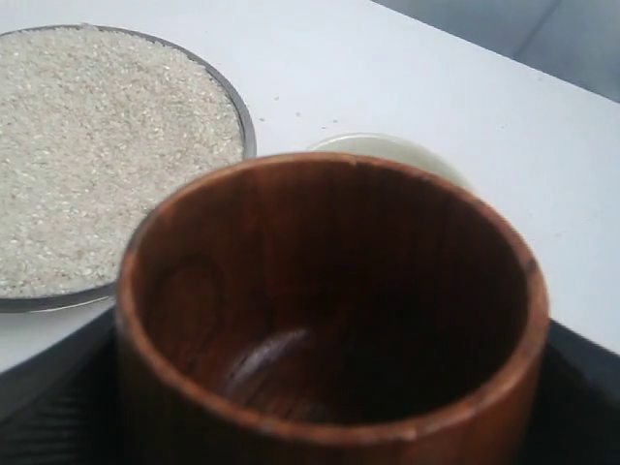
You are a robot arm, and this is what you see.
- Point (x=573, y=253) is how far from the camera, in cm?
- Approximately 35.6 cm
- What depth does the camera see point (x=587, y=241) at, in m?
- Approximately 0.365 m
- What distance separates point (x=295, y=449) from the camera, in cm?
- Approximately 5.9 cm
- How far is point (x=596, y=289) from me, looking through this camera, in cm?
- Approximately 34.0 cm
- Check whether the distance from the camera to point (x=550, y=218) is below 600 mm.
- Yep
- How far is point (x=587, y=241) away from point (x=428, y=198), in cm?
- Approximately 32.0 cm
